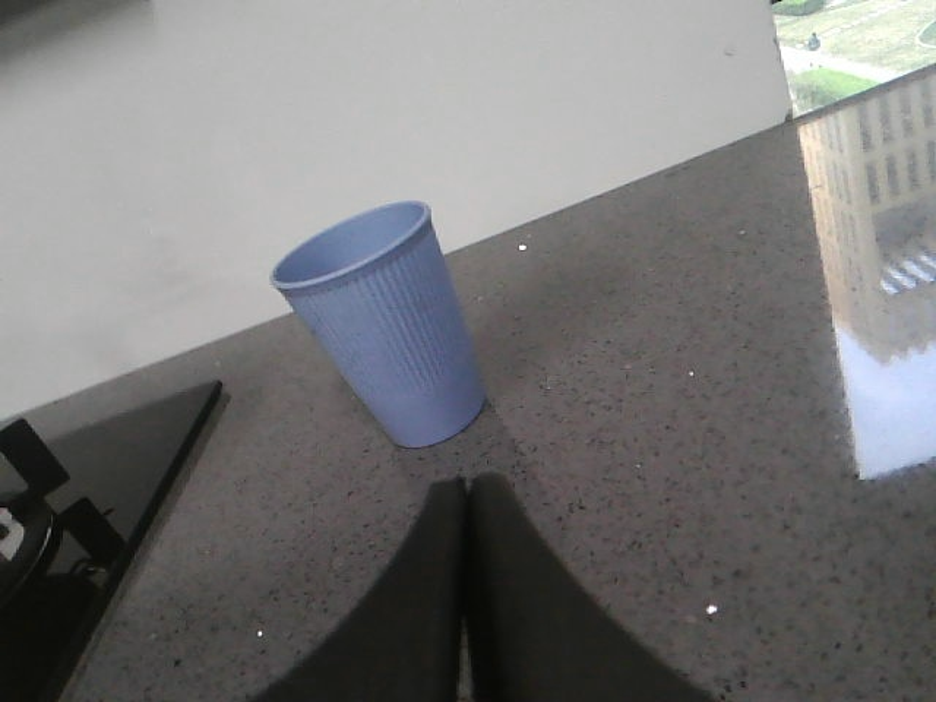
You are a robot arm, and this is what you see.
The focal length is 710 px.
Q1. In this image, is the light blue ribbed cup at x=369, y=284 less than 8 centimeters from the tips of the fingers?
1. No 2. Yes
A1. 1

